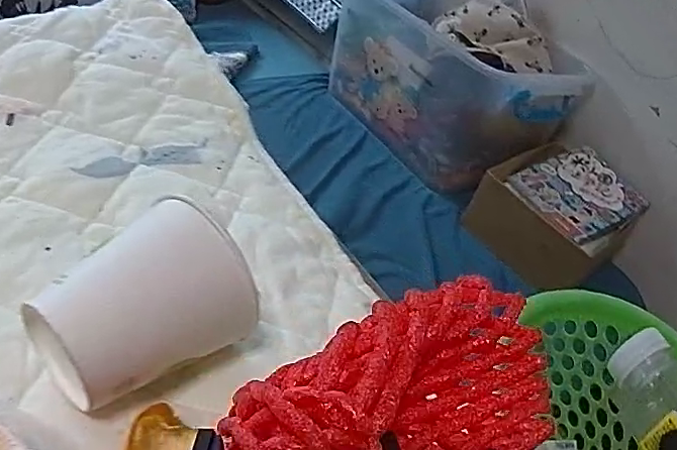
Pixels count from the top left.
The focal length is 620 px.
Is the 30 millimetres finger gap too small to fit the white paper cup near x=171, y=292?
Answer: Yes.
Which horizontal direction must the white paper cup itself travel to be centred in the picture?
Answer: Right.
